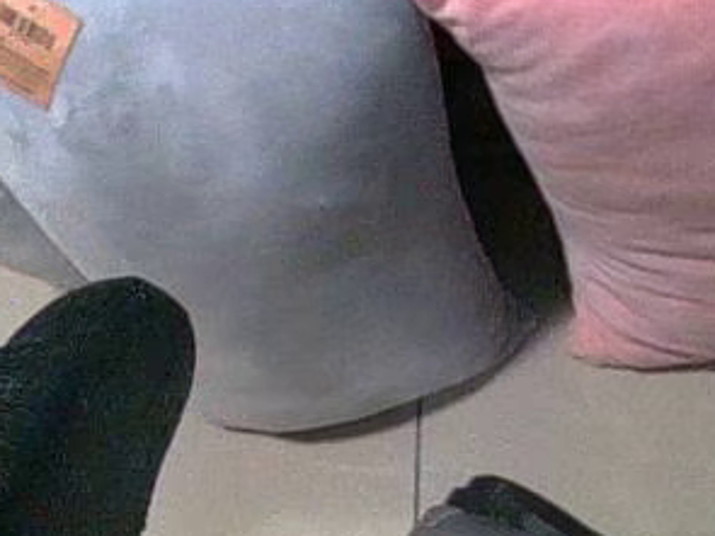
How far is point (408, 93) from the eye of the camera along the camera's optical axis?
0.47 meters

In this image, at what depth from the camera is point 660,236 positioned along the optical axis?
1.768ft

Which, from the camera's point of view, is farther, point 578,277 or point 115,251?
point 578,277

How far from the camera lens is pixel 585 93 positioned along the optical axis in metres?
0.44

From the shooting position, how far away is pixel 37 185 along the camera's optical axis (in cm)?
49.3

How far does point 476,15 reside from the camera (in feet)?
1.41

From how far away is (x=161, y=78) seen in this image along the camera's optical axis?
17.49 inches

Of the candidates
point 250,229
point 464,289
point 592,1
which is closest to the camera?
point 592,1

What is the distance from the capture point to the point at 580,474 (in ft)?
2.28

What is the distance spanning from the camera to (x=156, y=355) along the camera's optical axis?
9.2 centimetres

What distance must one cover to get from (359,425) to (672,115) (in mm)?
394

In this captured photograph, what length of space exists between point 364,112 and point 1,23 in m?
0.17

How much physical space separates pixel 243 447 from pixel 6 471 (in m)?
0.72

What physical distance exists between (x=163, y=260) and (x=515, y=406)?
0.32 meters

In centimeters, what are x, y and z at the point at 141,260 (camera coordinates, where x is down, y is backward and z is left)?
(-0.4, -52.0, 11.1)

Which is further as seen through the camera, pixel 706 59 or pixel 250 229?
pixel 250 229

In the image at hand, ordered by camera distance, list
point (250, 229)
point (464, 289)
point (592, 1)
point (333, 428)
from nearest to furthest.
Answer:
point (592, 1) → point (250, 229) → point (464, 289) → point (333, 428)

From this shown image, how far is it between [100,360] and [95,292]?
0.041ft

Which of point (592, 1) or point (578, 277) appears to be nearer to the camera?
point (592, 1)

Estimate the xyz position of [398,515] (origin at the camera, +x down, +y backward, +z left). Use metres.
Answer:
(0.180, -0.720, -0.031)

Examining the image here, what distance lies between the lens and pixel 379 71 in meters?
0.46

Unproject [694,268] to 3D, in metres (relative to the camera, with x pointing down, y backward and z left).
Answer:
(0.000, -0.565, -0.197)

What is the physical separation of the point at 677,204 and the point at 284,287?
0.697ft
